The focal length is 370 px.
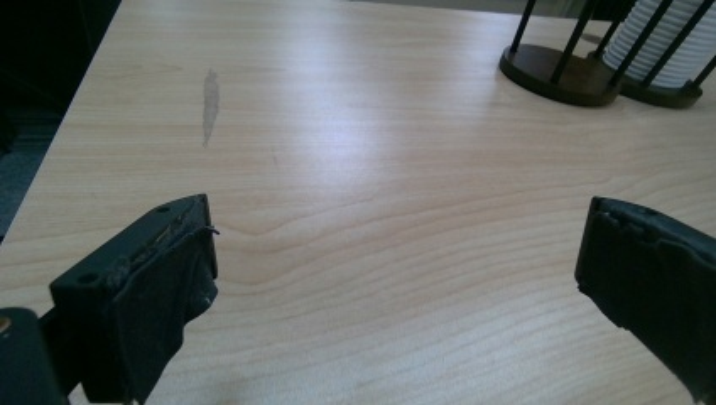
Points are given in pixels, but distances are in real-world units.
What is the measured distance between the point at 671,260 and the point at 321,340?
102 millimetres

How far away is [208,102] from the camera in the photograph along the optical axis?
231mm

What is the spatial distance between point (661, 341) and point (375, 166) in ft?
0.508

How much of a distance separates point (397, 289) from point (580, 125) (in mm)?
226

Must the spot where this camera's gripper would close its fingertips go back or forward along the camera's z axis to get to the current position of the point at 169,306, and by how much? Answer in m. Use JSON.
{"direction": "back", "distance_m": 0.040}

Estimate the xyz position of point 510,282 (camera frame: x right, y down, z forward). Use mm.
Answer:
(66, 35, 158)

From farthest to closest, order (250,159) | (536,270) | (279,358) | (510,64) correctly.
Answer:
(510,64)
(250,159)
(536,270)
(279,358)

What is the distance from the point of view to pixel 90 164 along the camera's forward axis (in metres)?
0.177

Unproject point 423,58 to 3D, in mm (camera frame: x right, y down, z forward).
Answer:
(59, -133, 335)

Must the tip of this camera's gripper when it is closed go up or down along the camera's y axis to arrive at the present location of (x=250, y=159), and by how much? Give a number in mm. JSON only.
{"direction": "up", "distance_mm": 25}

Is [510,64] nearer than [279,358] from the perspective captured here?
No

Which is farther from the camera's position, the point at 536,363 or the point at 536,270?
the point at 536,270

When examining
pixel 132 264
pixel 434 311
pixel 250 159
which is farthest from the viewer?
pixel 250 159

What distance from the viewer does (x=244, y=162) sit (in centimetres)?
19.3

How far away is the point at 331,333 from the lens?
131 millimetres

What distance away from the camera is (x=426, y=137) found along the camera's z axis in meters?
0.236

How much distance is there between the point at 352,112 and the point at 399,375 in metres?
0.172

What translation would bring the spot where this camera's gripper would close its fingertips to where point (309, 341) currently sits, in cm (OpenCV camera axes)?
(-2.7, 4.6, 1.6)

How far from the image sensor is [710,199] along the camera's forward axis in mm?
231

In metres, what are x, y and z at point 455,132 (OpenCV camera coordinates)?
(0.065, -0.047, 0.246)

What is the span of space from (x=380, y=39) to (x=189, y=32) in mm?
171

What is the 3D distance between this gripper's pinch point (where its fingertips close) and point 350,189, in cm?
7.9

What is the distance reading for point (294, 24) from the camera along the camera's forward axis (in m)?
0.352

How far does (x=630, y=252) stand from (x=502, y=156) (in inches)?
6.85

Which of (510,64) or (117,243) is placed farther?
(510,64)

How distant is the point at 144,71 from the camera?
24.8cm

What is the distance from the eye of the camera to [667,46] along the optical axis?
1.039ft
